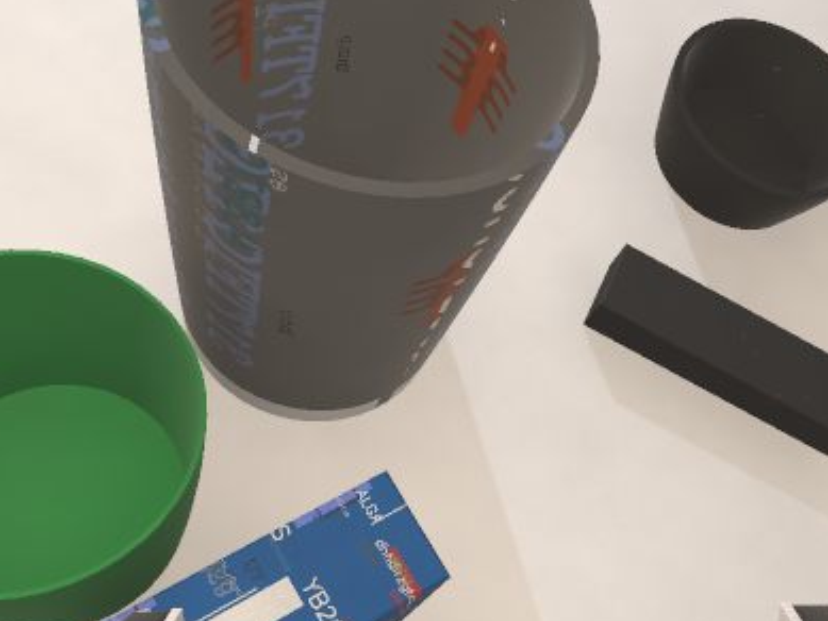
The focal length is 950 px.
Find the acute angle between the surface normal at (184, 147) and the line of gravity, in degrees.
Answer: 88°
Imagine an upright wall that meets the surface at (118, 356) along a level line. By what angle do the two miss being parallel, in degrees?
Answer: 4°
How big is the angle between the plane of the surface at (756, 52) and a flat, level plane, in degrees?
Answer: 77°
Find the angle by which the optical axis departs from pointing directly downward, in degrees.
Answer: 29°
